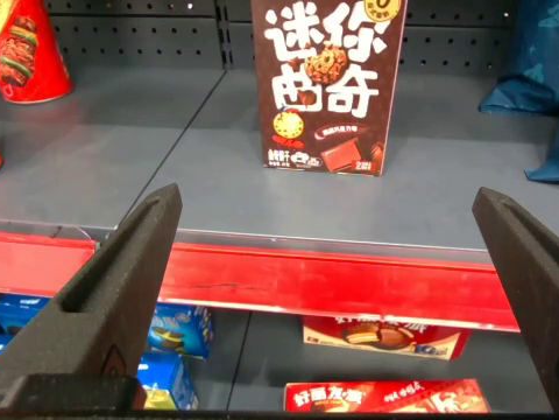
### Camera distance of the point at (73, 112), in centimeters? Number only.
39.7

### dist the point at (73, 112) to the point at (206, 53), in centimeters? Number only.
16.7

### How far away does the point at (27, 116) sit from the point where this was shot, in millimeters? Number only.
394

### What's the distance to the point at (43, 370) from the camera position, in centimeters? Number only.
6.4

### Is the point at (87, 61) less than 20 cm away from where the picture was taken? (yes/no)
No.

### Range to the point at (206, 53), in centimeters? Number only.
47.1

